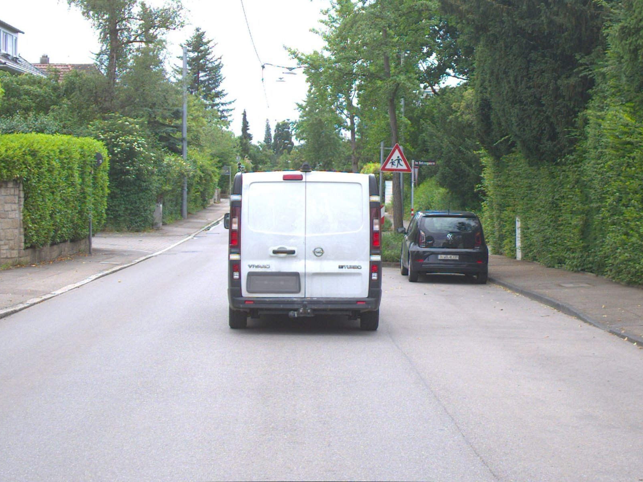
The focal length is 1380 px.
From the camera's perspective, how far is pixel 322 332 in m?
16.3

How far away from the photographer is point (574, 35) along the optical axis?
28168mm

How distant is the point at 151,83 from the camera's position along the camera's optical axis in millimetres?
58321

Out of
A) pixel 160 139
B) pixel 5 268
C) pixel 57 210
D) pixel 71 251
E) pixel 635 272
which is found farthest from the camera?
pixel 160 139

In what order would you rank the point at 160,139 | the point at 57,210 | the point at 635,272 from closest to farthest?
the point at 635,272 → the point at 57,210 → the point at 160,139

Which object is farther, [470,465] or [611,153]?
[611,153]

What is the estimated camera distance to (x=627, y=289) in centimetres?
2307

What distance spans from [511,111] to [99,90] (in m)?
27.3

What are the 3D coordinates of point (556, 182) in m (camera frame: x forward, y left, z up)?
(31.51, -5.37, 1.32)

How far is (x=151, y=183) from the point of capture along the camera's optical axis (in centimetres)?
5566

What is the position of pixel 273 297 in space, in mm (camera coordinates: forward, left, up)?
(15693, 548, -642)

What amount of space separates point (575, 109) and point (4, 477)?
22.3 metres

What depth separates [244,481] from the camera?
760 cm

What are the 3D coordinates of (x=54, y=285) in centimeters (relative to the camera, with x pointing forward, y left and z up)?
(2474, 481, -80)

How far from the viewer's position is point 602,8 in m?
28.6

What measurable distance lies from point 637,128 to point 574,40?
218 inches

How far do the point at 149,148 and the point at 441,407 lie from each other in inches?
1759

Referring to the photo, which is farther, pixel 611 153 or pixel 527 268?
pixel 527 268

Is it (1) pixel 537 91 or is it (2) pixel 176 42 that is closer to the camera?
(1) pixel 537 91

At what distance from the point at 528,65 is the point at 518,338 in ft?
47.6

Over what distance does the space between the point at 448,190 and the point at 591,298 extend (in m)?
43.0

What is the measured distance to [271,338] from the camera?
15.5m

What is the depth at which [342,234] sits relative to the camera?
15.7 m
